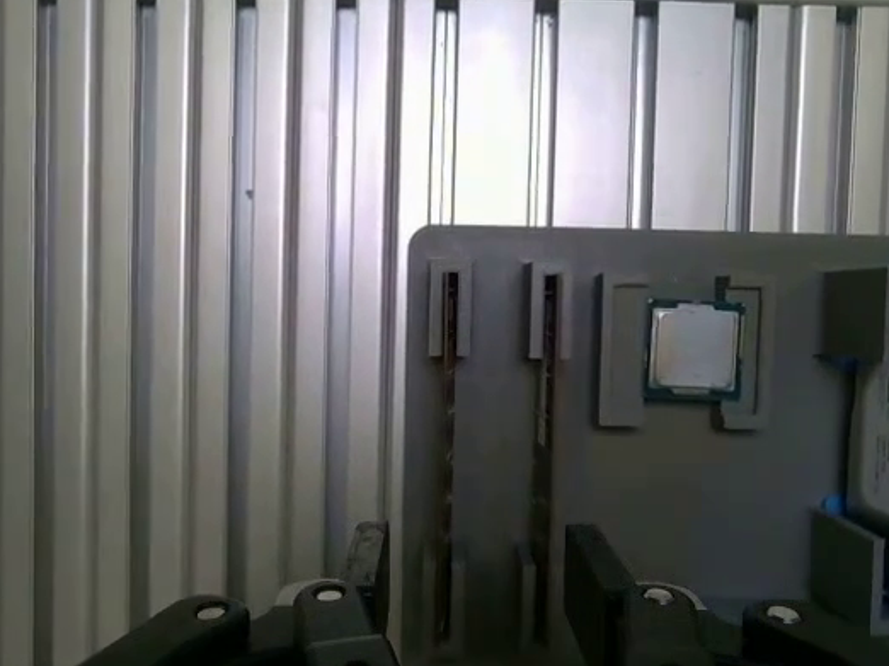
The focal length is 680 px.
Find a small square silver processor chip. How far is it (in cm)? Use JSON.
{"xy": [695, 334], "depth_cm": 24.7}
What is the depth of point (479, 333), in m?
0.26
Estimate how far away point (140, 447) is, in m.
0.27
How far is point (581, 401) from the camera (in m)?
0.26
